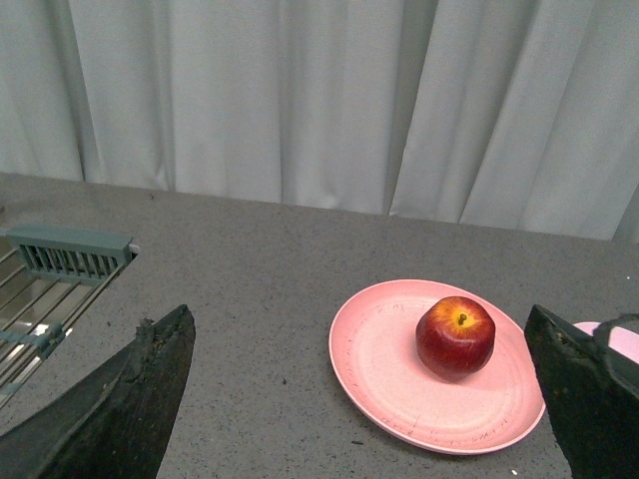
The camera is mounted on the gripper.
Prompt: Is the separation between the plate located at (480, 414) and the tool tip below 10 cm?
A) Yes B) No
Response: B

